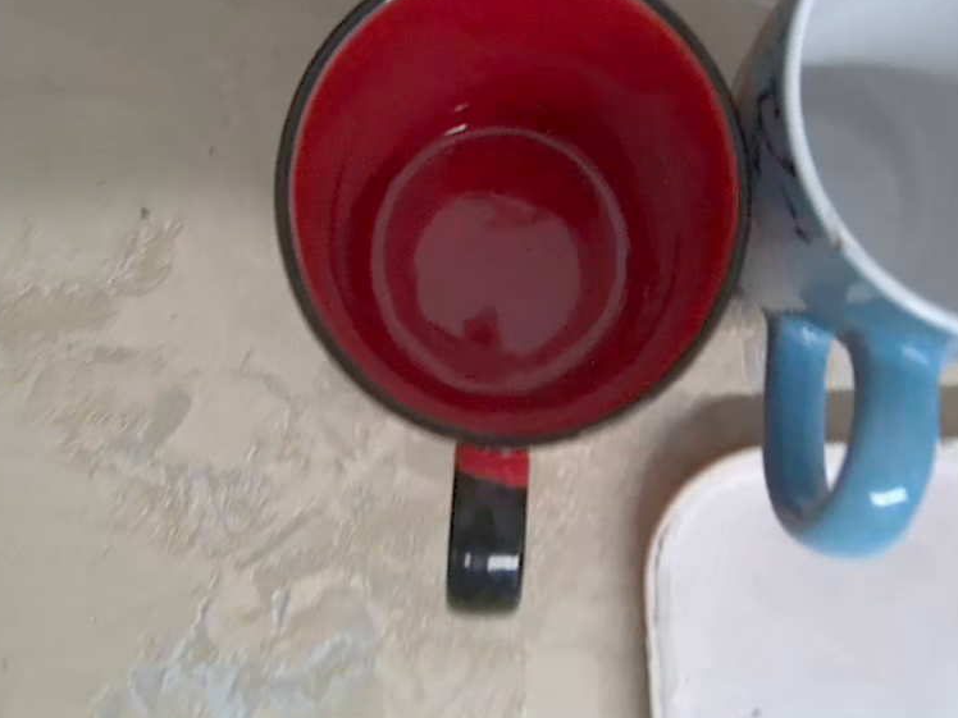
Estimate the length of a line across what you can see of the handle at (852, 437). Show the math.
Physical span ≈ 3.3 cm
Edge pixels: (765, 431), (936, 443)
Apparent span = √((936 - 765)² + (443 - 431)²) = 171 px
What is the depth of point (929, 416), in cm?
14.4
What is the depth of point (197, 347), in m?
0.24
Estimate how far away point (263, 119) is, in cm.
23.8
